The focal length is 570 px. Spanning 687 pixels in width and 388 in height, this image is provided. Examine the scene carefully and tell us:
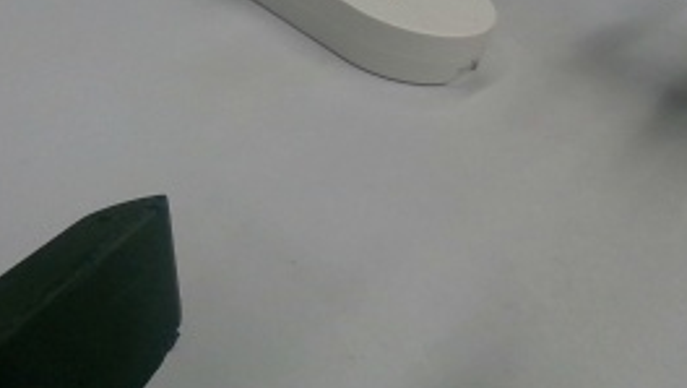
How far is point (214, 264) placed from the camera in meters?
0.190

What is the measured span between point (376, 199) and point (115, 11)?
169 mm

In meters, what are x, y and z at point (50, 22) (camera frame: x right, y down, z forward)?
(-0.136, -0.080, 0.272)

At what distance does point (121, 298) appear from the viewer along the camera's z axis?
0.075 meters

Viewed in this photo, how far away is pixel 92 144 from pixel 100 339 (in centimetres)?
16.5

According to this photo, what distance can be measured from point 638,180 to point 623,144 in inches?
1.15

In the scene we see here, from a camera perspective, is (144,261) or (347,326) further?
(347,326)

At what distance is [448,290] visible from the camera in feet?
0.654

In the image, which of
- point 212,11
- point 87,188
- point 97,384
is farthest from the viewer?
point 212,11

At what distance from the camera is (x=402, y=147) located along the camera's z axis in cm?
25.3

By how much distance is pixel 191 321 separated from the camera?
0.174 metres

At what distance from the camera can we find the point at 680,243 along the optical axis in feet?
0.791

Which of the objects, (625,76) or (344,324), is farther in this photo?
(625,76)

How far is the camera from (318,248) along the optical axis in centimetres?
20.3

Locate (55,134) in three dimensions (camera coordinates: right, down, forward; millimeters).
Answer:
(-107, -23, 220)

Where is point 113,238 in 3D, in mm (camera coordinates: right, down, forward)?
(-29, 6, 75)

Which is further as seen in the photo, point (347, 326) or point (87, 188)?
point (87, 188)

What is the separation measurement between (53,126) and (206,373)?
4.73 inches

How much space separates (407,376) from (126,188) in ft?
0.384

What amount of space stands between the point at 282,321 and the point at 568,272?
11.4 cm

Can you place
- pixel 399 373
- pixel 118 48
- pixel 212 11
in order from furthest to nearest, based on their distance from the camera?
pixel 212 11 → pixel 118 48 → pixel 399 373

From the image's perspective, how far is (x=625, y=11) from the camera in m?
0.436

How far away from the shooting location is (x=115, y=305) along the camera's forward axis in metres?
0.074
